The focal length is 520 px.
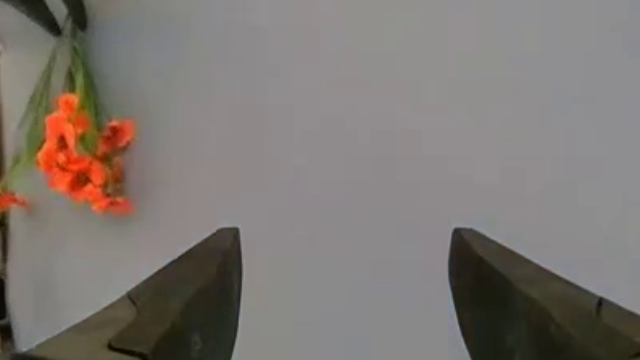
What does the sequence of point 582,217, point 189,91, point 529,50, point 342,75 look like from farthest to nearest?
point 189,91 → point 342,75 → point 529,50 → point 582,217

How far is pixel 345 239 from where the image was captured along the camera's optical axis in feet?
1.031

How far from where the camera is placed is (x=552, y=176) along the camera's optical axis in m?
0.276

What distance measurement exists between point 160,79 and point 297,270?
218mm

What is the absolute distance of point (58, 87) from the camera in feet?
1.606

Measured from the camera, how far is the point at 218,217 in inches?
14.19

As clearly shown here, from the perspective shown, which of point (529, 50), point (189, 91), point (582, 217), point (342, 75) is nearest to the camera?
point (582, 217)

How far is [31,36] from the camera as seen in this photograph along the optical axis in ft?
1.812

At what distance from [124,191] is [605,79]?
0.339 meters

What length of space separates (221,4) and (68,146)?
0.562 ft

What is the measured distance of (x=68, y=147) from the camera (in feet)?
1.237

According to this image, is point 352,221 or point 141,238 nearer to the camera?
point 352,221

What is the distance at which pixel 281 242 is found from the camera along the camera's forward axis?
13.08 inches

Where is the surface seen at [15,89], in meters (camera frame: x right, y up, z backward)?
(-0.323, 0.095, -0.531)

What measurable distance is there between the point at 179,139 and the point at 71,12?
0.208 m

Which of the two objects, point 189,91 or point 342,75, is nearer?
point 342,75

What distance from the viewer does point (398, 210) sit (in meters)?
0.306

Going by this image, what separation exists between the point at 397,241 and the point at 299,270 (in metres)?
0.064

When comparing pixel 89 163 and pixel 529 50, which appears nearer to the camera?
pixel 529 50

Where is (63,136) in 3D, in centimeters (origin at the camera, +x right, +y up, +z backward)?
(-19.2, 3.3, -38.0)

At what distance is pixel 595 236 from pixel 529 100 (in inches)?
3.23

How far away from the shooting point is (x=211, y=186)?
37.2cm

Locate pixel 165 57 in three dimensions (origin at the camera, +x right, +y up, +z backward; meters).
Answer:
(-0.135, 0.106, -0.443)
